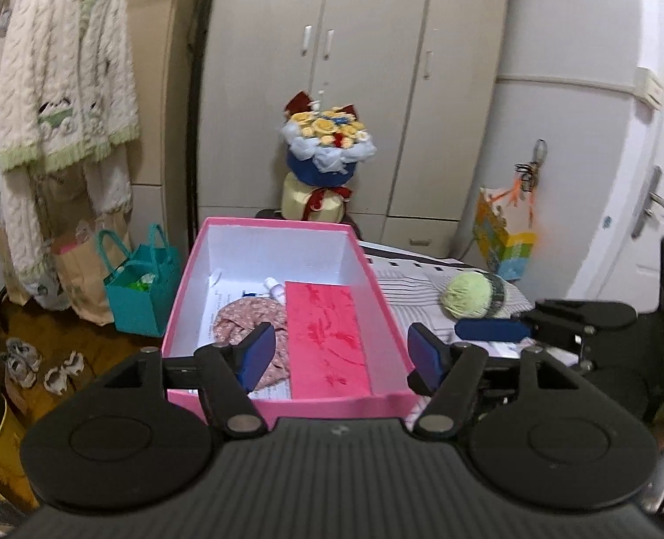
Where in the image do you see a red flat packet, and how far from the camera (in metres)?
(326, 333), 0.385 metres

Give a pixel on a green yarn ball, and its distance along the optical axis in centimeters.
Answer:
(466, 296), 46.3 centimeters

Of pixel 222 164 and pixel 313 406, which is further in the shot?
pixel 222 164

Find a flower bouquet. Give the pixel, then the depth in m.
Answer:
(328, 145), 0.793 m

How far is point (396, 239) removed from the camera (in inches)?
51.93

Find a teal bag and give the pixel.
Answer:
(142,285)

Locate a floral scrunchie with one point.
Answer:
[251,318]

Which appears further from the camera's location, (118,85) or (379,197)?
(379,197)

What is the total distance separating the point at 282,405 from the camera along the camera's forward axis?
21.1cm

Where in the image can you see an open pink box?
(190, 280)

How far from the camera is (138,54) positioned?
811 mm

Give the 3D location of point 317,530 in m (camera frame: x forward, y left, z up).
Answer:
(0.035, 0.002, -0.037)

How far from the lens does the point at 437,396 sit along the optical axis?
0.072 m

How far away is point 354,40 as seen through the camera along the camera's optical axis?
0.865m

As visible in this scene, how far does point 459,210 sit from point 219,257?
3.670ft

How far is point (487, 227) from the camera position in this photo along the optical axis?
3.174 ft

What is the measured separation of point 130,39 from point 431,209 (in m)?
1.353

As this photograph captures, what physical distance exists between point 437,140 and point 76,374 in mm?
1602

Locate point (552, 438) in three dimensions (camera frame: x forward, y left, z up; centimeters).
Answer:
(4.7, -4.3, -3.5)

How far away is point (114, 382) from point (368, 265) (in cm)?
32.9

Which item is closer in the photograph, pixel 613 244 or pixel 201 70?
pixel 613 244

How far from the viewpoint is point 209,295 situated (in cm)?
45.2

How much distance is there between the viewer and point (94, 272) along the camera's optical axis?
2.889ft
